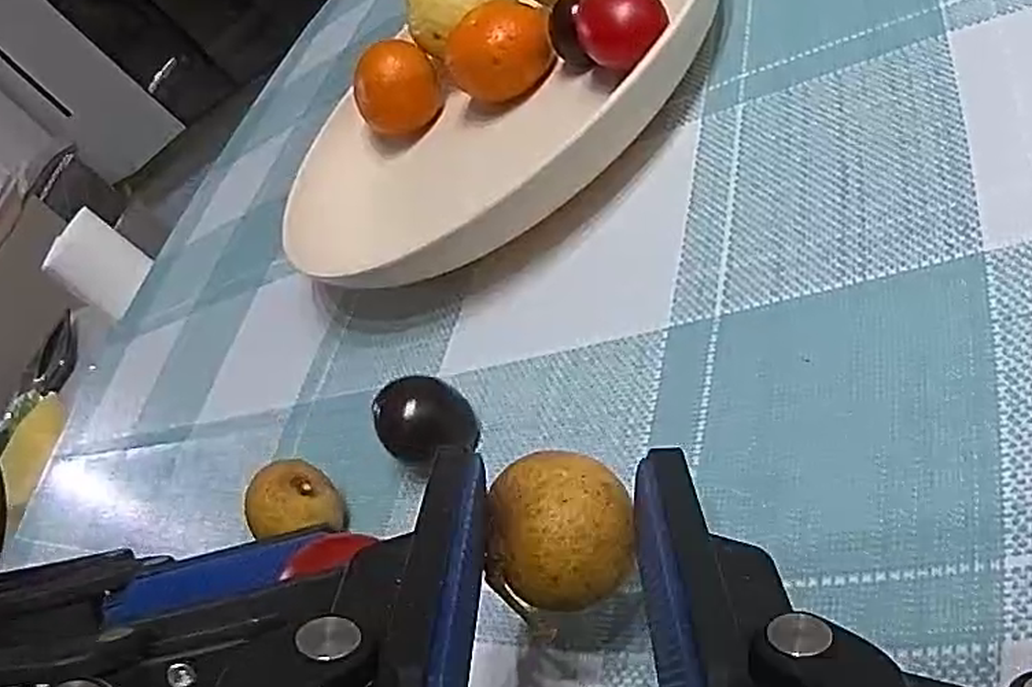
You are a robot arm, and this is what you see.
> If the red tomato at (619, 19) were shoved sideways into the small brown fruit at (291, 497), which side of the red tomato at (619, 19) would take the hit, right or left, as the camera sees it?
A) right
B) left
B)
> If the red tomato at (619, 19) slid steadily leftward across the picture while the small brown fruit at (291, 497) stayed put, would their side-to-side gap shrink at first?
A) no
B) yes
B)
